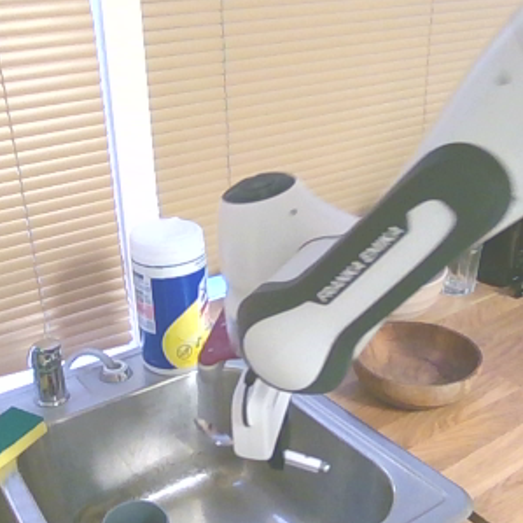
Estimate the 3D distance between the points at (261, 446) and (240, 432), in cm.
2.4
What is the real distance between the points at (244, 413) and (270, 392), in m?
0.036
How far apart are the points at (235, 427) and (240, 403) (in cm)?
2.8
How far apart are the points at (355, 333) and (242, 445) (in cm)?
22.3
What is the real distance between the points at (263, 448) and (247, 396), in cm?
6.2
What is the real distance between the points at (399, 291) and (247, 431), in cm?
25.4
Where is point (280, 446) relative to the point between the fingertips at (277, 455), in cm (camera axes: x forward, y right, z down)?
-2.8, 0.1, -1.8
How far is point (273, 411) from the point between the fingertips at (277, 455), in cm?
14.9
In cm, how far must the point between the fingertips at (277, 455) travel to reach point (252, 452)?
14.9
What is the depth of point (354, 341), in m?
0.510
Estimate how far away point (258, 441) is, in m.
0.665
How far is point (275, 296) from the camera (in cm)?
53.2
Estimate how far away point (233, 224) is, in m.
0.620
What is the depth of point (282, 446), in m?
0.783
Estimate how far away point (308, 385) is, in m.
0.541
